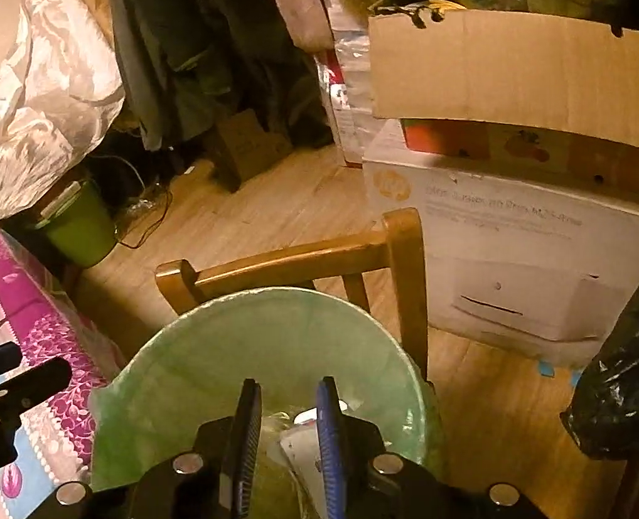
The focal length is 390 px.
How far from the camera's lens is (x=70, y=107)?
1.117m

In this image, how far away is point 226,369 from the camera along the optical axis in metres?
0.351

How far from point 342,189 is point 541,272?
0.841m

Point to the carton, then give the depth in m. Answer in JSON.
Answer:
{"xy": [311, 497], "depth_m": 0.295}

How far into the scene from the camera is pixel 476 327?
76.5cm

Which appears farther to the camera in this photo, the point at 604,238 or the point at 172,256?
the point at 172,256

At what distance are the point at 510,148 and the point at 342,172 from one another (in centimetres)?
92.0

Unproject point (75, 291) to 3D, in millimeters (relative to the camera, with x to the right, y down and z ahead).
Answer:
(-960, 110, 1302)

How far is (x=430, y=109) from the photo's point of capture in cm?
41.1

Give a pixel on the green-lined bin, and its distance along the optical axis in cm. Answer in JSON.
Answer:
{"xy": [226, 341], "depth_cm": 33.6}

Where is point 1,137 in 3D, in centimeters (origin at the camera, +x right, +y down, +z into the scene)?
(-115.2, -48.9, 101.6)

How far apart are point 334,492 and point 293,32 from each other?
1173 mm

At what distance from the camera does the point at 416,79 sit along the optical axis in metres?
0.406

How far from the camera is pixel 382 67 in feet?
1.385

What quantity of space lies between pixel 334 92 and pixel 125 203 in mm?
967

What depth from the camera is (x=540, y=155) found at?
0.465 metres

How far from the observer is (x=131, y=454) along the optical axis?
26.5 cm

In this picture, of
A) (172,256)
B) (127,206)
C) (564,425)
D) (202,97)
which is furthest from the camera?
(127,206)

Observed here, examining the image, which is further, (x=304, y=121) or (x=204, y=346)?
(x=304, y=121)
